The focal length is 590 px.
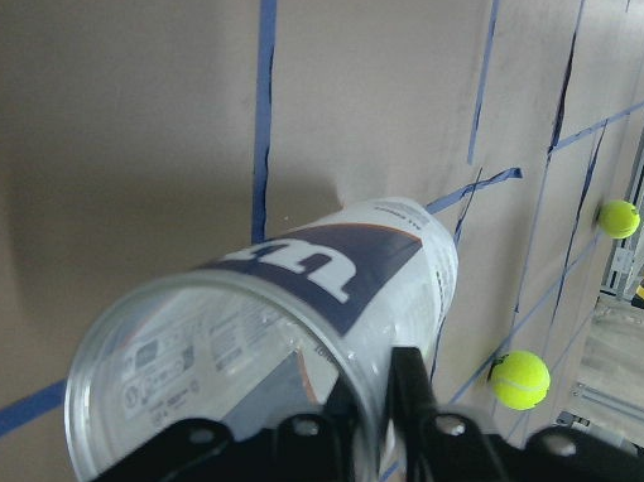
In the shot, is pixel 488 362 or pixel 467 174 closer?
pixel 467 174

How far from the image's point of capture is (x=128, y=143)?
20.3cm

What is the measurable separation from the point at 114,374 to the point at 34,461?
8.1 centimetres

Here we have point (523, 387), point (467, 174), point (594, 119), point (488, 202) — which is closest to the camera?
point (467, 174)

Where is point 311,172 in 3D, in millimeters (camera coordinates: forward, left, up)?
(295, 5, 34)

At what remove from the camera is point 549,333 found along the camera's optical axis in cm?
98.7

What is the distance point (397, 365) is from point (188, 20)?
13.9cm

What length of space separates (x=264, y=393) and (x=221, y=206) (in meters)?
0.085

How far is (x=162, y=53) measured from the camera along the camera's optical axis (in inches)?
7.99

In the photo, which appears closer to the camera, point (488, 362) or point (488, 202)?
point (488, 202)

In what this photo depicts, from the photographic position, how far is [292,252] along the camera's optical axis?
0.167m

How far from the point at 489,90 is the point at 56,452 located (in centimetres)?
38.0

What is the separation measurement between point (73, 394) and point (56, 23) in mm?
104

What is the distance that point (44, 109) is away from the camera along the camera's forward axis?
17.6 cm

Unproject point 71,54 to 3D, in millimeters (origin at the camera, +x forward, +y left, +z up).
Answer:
(177, 75, 56)

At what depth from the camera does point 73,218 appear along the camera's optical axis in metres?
0.195

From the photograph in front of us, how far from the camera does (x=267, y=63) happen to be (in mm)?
246

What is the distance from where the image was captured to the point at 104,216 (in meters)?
0.204

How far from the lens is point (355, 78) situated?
302 millimetres

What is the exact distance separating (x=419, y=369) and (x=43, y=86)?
0.439 feet

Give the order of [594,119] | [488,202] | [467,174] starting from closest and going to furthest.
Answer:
[467,174] < [488,202] < [594,119]

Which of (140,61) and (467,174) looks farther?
(467,174)

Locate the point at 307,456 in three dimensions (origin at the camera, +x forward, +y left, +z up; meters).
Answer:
(0.103, 0.002, -0.037)
